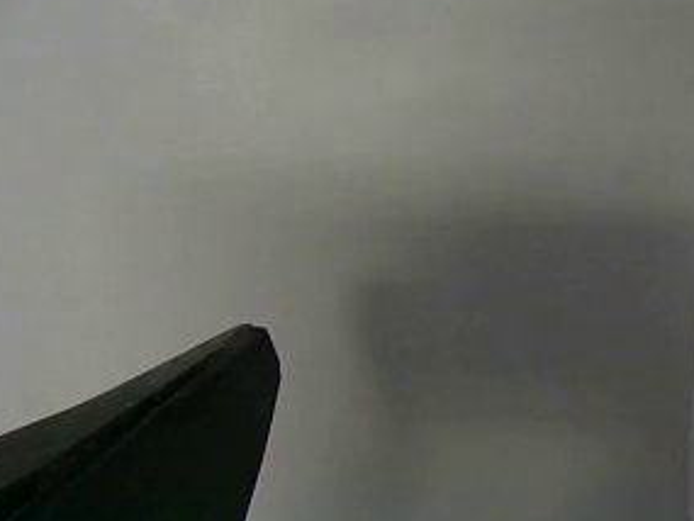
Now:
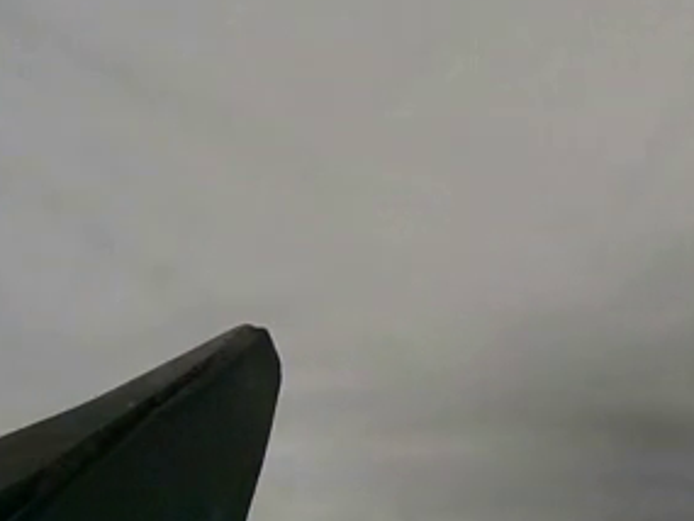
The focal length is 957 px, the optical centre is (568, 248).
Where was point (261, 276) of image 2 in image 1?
out of view
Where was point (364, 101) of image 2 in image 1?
out of view
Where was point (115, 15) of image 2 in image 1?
out of view
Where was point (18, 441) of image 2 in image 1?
on the gripper
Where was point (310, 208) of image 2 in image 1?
out of view
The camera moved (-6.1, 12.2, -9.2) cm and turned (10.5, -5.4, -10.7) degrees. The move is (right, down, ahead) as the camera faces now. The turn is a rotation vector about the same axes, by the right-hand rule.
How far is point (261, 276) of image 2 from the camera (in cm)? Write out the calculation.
In image 1: out of view, so can't triangulate
Depth ~ 30.3 cm
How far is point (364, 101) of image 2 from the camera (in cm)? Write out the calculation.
In image 1: out of view, so can't triangulate
Depth ~ 29.2 cm
